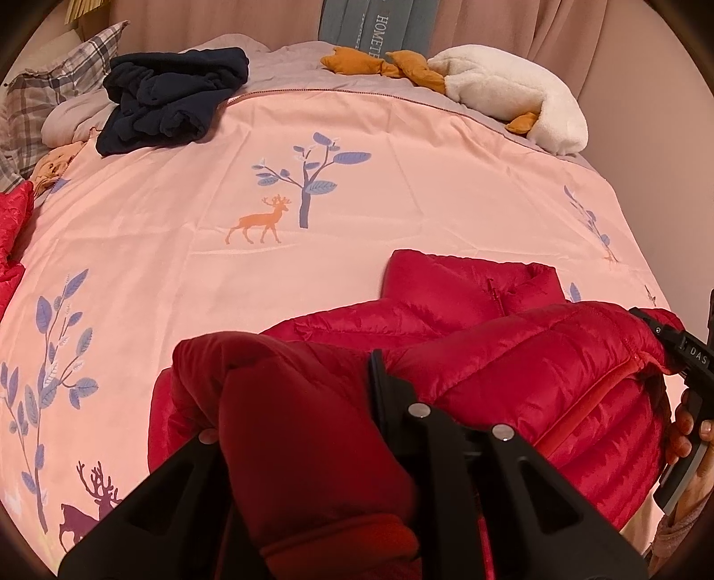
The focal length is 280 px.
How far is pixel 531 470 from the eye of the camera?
48mm

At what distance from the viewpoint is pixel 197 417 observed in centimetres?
8.6

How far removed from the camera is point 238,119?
0.382m

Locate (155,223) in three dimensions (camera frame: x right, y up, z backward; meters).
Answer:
(-0.220, 0.075, -0.241)

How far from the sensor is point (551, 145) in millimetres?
488

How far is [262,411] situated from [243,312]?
6.10 inches

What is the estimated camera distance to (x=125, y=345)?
0.163 metres

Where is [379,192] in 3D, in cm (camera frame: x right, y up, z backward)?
(3.1, 12.2, -32.4)

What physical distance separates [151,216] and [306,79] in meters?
0.435

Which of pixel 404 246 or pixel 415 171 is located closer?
pixel 404 246

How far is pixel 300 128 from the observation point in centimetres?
40.4

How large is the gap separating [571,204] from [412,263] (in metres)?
0.537

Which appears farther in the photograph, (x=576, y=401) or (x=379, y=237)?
(x=379, y=237)

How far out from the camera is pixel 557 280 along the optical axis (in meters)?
0.230

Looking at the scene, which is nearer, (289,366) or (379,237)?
(289,366)

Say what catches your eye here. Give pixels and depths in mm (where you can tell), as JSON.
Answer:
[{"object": "dark navy garment", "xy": [174, 98], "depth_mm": 287}, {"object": "pink bedspread", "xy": [357, 201], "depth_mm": 306}, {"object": "red puffer jacket", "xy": [513, 357]}, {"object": "white plush goose", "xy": [513, 98], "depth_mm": 464}]

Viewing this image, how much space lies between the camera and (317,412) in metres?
0.065

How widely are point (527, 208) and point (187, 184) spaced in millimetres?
514
